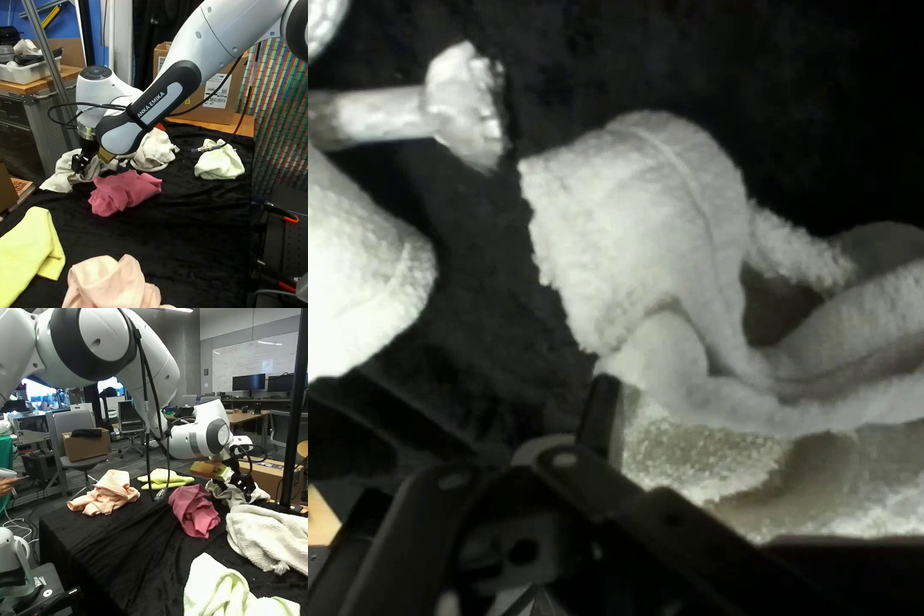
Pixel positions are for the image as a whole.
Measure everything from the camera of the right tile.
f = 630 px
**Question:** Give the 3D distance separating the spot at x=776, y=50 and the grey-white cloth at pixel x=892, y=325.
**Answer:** approximately 6.1 cm

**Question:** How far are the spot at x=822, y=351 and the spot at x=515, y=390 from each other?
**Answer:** approximately 10.2 cm

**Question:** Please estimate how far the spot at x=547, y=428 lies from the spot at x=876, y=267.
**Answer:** approximately 11.4 cm

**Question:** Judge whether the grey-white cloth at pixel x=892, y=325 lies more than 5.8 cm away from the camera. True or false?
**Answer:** true

